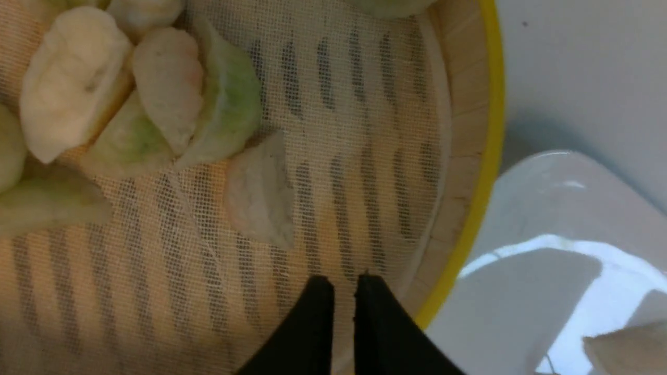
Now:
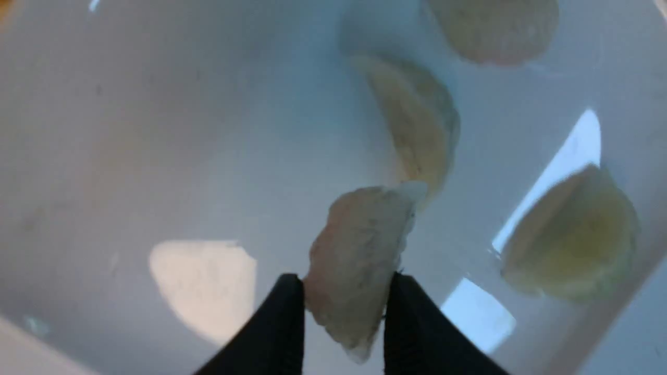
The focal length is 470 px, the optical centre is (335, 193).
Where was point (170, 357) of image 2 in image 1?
out of view
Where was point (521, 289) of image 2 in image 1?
out of view
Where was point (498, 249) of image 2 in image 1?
out of view
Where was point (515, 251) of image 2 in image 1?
out of view
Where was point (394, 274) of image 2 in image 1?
on the gripper
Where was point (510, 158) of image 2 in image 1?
out of view
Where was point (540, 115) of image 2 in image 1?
out of view
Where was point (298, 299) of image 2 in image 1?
on the gripper
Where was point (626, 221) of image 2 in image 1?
out of view
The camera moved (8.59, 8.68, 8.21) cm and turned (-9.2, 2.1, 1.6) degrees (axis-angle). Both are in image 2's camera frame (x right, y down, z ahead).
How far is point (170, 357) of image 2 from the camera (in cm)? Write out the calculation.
Match in image 1: out of view, so can't triangulate
Depth by eye: about 16.8 cm
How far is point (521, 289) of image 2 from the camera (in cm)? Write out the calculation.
Match in image 1: out of view, so can't triangulate
Depth by eye: about 19.0 cm
